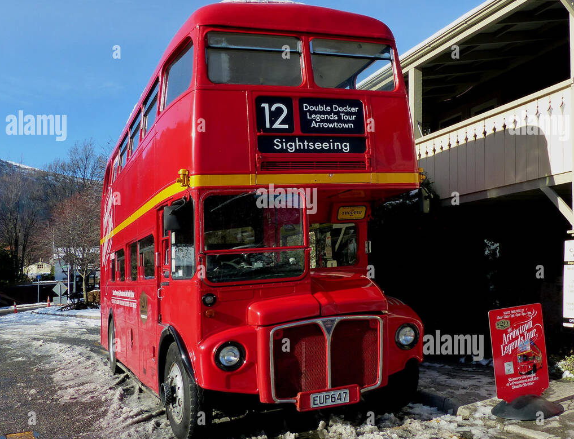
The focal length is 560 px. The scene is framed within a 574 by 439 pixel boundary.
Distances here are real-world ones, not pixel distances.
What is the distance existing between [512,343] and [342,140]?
9.65 feet

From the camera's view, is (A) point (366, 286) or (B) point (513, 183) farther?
(B) point (513, 183)

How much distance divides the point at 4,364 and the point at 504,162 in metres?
11.5

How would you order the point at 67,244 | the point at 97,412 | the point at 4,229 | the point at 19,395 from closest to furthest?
the point at 97,412, the point at 19,395, the point at 67,244, the point at 4,229

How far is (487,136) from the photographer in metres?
10.7

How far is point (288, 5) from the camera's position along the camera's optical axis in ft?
20.7

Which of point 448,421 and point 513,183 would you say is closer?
point 448,421

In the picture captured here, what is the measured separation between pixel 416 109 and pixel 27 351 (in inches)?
465

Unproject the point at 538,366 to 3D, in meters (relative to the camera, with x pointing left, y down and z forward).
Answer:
(-2.86, 1.68, 6.39)

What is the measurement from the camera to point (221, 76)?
5770 mm

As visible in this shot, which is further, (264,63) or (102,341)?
(102,341)

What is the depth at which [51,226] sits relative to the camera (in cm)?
4727

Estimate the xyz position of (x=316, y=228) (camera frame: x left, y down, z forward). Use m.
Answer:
(-0.35, 0.10, 6.53)

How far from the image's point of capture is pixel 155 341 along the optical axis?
6.80 m

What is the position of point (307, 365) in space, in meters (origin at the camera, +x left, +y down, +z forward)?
(-0.20, 1.41, 5.43)

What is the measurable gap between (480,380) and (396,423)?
2.63m

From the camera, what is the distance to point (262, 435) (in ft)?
19.2

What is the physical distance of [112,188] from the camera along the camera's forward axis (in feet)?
37.2

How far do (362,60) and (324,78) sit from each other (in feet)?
2.12

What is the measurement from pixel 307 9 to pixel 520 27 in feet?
23.1

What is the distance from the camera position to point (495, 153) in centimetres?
1045

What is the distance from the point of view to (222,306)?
548 centimetres

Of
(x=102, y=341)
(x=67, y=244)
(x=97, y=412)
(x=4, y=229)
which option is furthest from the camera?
(x=4, y=229)
